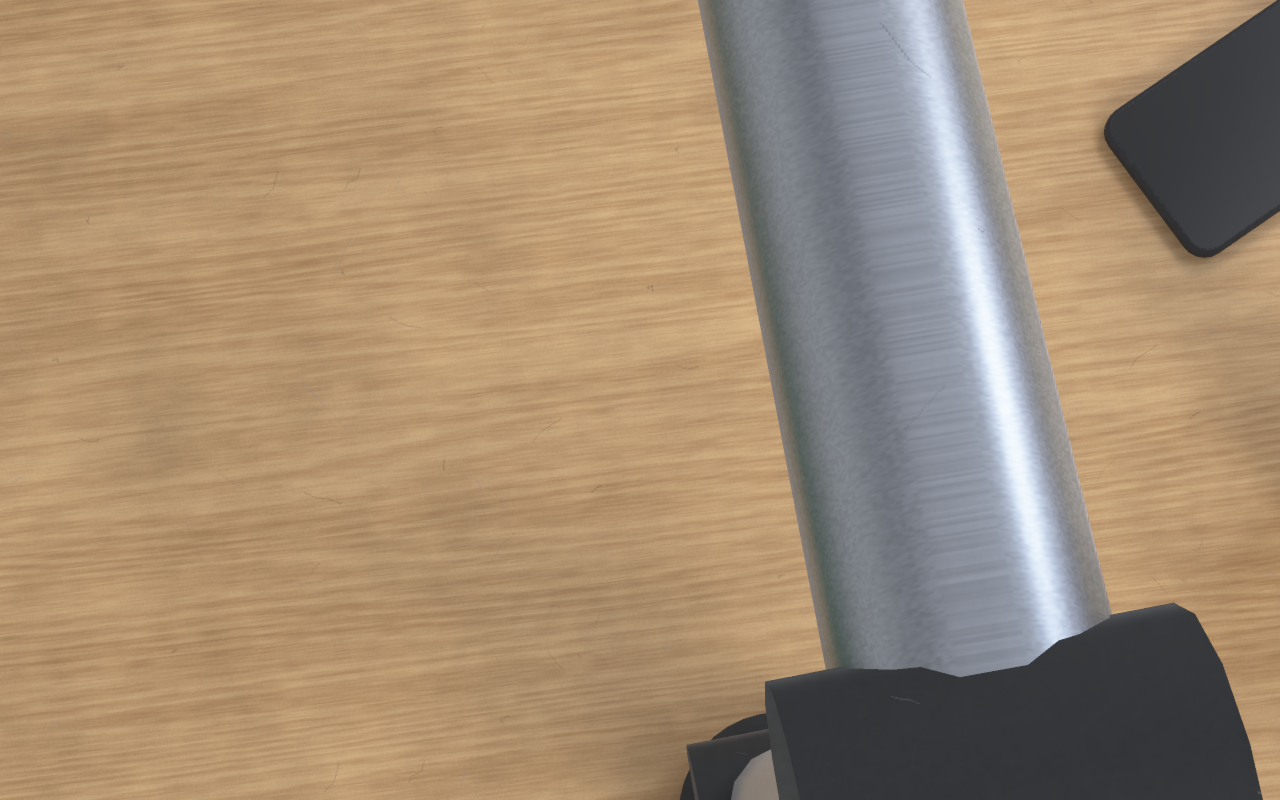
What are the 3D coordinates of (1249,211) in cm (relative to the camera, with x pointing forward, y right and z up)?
(106.7, 24.4, 7.5)

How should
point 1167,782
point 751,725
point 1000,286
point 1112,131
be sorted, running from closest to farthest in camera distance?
point 1167,782, point 1000,286, point 751,725, point 1112,131

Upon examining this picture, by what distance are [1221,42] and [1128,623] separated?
2.397 ft

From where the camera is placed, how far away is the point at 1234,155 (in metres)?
1.071

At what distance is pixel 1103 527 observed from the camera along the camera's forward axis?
3.455ft

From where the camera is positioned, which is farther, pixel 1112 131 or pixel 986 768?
pixel 1112 131

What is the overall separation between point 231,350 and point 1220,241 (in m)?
0.398

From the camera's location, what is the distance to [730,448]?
1059mm

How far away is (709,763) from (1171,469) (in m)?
0.249

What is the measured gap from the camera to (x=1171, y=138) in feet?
3.519

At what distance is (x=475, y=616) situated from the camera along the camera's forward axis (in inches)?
41.23

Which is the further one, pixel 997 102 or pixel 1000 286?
pixel 997 102

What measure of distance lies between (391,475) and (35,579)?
0.146 meters

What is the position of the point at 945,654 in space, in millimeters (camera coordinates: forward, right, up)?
(385, 44, -37)

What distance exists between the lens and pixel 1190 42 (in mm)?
1088

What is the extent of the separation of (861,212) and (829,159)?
12mm

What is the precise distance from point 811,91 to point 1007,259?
0.137ft

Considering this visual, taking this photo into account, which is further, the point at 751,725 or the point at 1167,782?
the point at 751,725

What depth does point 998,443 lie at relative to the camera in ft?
1.312

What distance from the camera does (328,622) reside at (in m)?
1.047

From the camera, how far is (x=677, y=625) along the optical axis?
104.6 cm

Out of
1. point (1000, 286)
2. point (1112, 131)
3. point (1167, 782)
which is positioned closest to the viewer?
point (1167, 782)

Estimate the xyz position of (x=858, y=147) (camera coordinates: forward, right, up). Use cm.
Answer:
(42.1, 3.5, 4.0)
